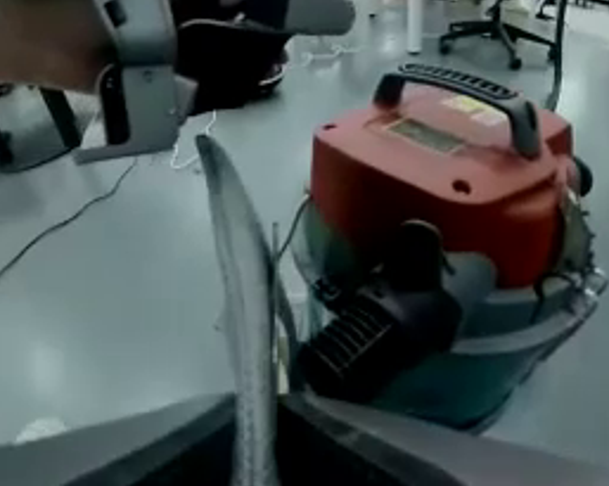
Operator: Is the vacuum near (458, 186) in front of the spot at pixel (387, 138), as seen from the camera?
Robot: yes
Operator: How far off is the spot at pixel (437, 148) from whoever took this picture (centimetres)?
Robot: ~25.0 cm
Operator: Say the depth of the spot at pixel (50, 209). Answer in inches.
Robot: ~41.2 in
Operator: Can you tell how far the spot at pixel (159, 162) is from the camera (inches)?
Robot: ~46.0 in
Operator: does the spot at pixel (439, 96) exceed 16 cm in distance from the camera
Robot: yes
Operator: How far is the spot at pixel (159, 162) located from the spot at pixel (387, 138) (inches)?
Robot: ~42.9 in
